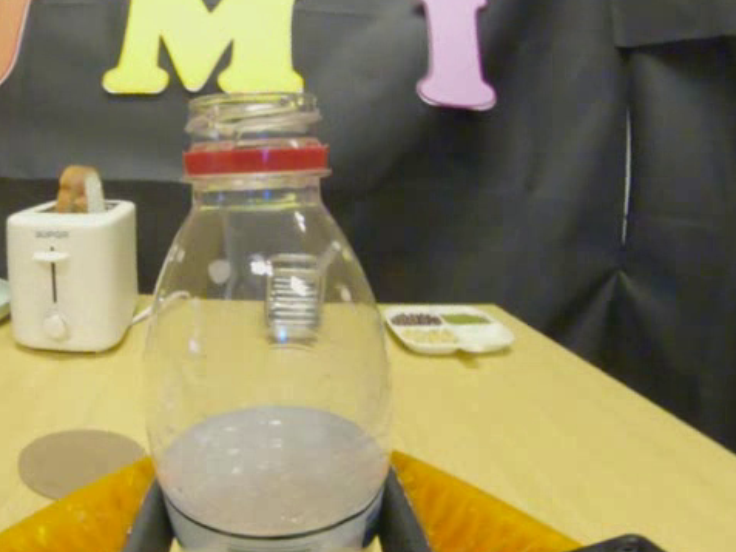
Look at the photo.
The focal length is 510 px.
How far from the camera would you say the small compartment tray near column 449, row 329 is, in centimeters? Just the number. 62.1
What's the distance from my viewpoint to the spot at column 542, row 150, in centimeters? Just the number. 92.0
Tell me how far into the scene the white toaster near column 71, row 275 sits, measured from the camera. Give it in centimeters. Just the number. 45.5
